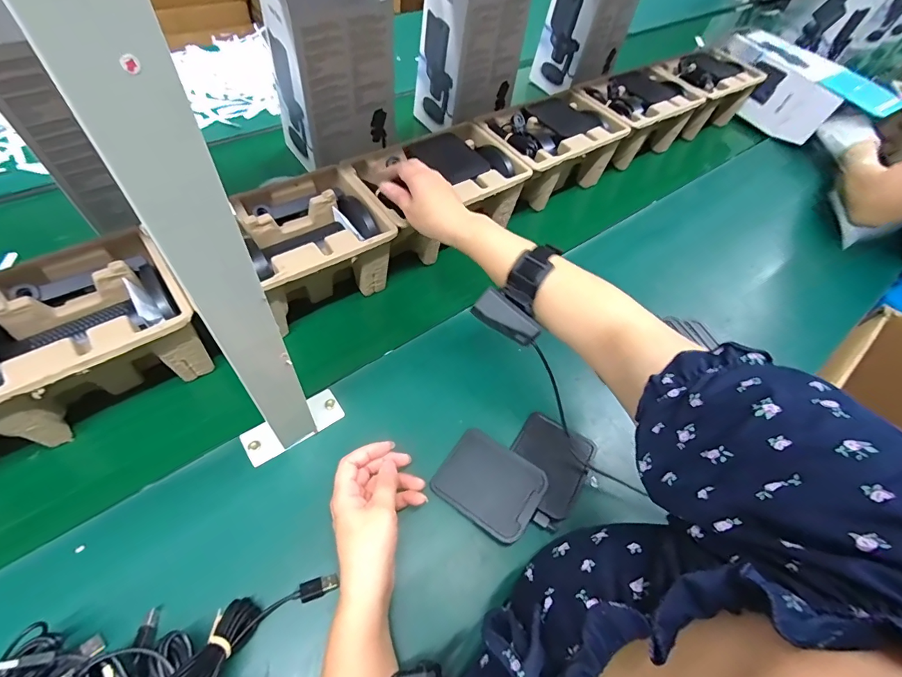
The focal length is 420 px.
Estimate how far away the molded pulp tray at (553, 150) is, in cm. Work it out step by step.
Edge pixels: (476, 121), (629, 133)
Actual span ≈ 25.7 cm
Span in the image = √((629 - 476)² + (133 - 121)²) = 153 px
Depth = focal length × actual span / span in the image = 420 × 25.7 / 153 = 70.5 cm
